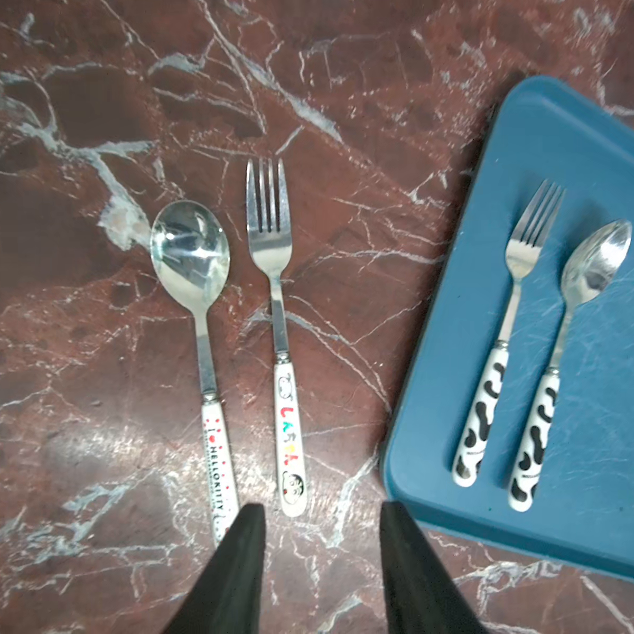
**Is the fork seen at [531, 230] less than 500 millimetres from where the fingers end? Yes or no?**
Yes.

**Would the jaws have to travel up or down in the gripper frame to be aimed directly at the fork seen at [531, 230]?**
Up.

